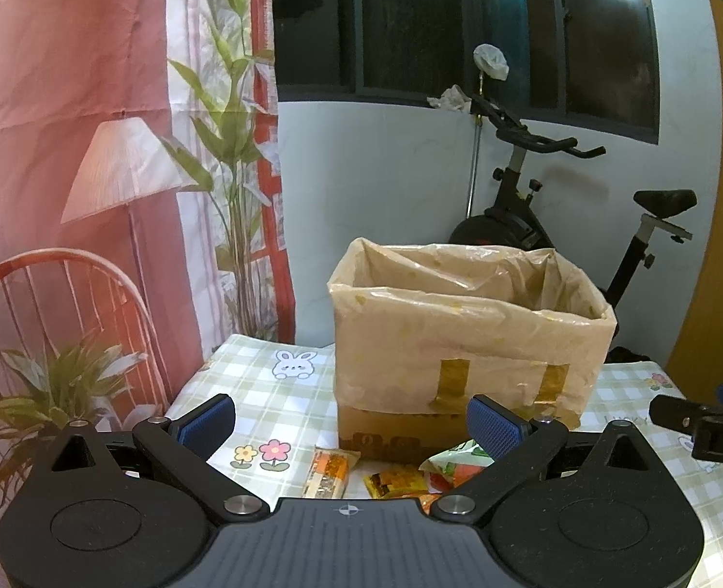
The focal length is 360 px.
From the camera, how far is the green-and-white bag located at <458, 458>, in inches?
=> Roughly 11.1in.
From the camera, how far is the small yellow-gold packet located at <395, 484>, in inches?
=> Roughly 14.7in.
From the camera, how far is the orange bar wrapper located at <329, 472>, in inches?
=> Roughly 14.6in.
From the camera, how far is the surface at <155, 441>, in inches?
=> Roughly 3.0in.
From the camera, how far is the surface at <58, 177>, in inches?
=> Roughly 11.3in.
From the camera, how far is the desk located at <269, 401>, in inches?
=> Roughly 20.4in.
